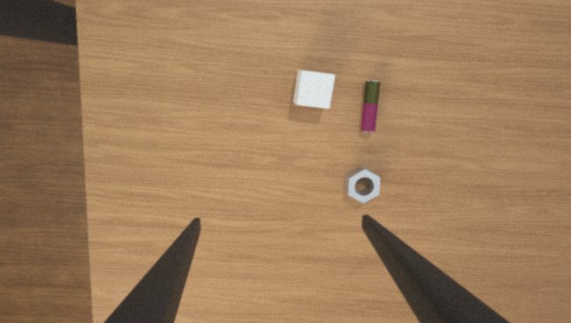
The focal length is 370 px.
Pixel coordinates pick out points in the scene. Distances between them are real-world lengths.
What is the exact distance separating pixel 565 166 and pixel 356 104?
24.0 centimetres

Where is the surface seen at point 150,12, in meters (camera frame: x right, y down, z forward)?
(-0.130, -0.143, 0.350)

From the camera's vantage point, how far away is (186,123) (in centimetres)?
37.7

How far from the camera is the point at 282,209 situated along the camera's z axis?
16.06 inches

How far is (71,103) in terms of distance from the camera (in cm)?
103.7

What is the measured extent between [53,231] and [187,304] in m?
0.931

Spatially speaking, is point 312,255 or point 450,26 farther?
point 312,255

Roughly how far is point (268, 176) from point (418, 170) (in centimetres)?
16.0

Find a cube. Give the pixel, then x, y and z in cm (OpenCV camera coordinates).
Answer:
(314, 89), at (2.6, -6.7, 34.9)

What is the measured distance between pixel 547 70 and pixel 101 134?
458mm

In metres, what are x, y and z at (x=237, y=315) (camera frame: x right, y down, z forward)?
(-0.058, 0.183, 0.435)

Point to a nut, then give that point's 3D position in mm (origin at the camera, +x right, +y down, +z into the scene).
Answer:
(368, 191), at (87, 32, 400)

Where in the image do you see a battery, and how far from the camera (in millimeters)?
(370,106), 375 millimeters

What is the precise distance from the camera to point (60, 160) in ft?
3.516

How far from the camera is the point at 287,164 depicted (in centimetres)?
39.7

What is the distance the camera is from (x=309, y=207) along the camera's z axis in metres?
0.410

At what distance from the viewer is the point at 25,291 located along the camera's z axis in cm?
116.0

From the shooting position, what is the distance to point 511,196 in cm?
42.6
